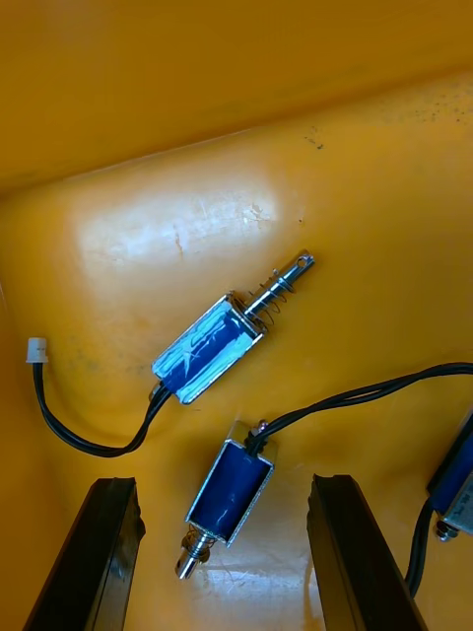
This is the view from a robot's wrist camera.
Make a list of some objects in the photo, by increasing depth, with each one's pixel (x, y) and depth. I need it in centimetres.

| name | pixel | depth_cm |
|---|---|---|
| blue solenoid | [450, 490] | 9.8 |
| blue solenoid | [231, 327] | 10.3 |
| blue solenoid | [236, 480] | 10.8 |

